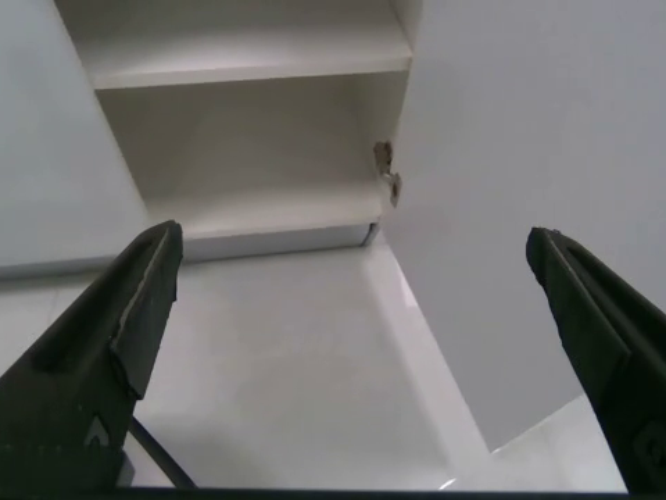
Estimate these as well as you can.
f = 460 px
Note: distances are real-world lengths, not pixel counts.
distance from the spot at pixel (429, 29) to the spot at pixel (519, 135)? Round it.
20 cm
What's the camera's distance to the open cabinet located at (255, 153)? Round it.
81 cm
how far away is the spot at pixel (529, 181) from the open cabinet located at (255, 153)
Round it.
54 cm
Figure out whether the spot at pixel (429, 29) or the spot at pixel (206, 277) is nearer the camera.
the spot at pixel (429, 29)
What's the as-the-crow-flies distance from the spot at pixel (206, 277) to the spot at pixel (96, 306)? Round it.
73 cm
